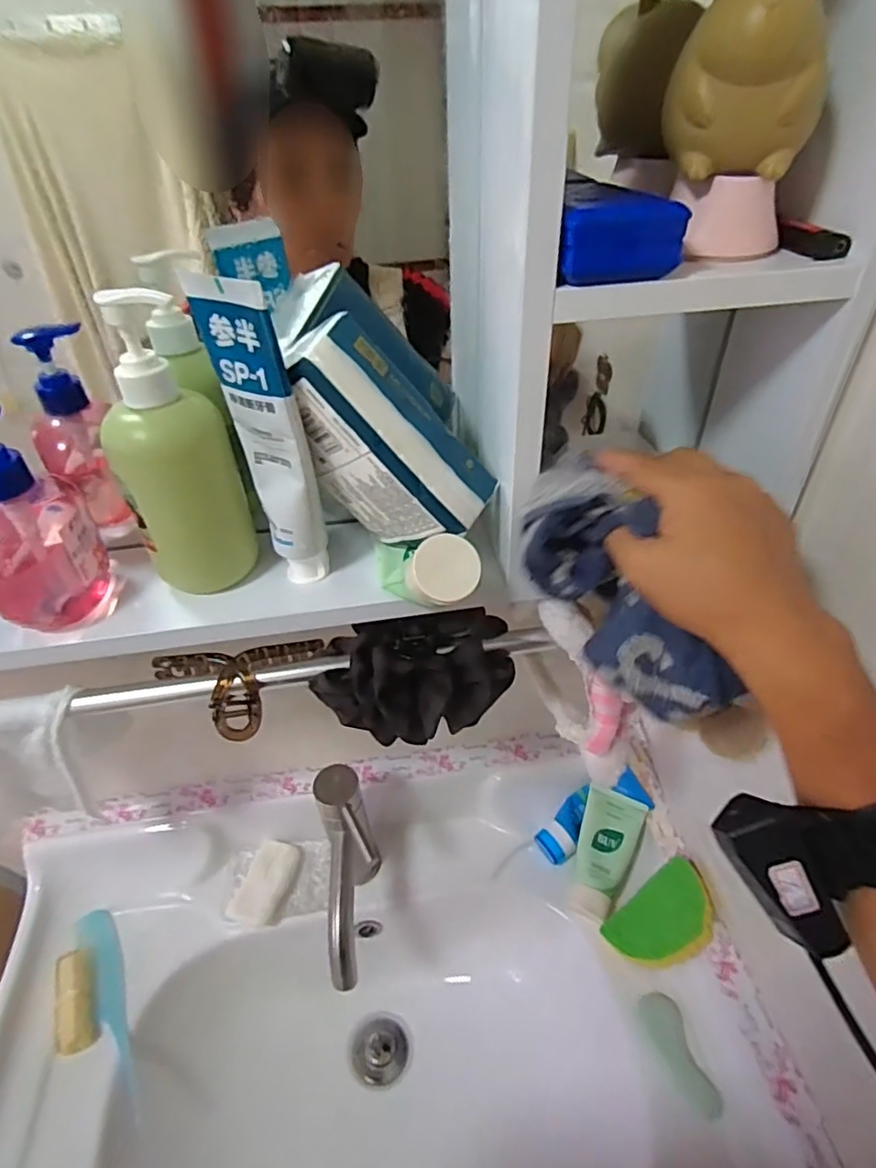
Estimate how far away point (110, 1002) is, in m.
0.586
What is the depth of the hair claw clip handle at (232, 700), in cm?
43.6
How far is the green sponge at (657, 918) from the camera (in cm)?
59.5
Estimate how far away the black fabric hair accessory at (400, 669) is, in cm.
44.6
